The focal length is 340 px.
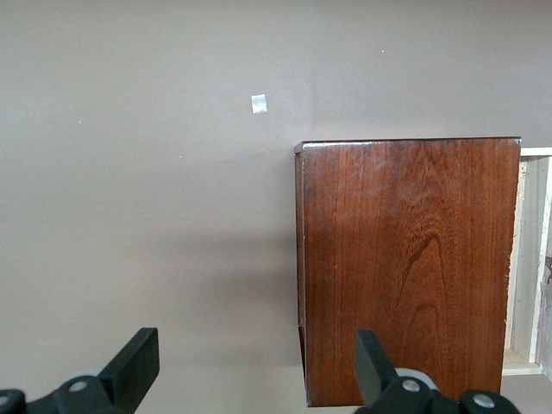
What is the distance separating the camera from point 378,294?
41.2cm

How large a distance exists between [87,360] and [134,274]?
0.670 feet

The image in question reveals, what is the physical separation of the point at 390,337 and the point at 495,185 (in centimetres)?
22.5

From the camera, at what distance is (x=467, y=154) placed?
388 mm

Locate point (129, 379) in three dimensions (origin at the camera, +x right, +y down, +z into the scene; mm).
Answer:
(-56, 63, 124)

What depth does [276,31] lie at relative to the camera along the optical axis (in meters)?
0.559

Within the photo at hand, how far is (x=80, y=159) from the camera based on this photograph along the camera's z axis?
0.589 metres

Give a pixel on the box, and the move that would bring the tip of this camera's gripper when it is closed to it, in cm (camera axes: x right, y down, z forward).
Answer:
(405,259), offset (16.5, -0.3, 24.1)

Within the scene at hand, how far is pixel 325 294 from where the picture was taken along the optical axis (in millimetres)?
411

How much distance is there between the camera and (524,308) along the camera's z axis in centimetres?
48.7

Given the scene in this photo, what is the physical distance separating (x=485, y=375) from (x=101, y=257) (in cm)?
64.0

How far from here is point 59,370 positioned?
651 mm

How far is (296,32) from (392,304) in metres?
0.455

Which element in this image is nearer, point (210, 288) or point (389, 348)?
point (389, 348)

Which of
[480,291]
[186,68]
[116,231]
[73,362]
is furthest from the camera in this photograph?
[73,362]

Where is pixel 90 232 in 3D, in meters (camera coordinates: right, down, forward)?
(-0.345, 0.040, 0.610)

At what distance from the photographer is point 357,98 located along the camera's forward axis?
22.73 inches
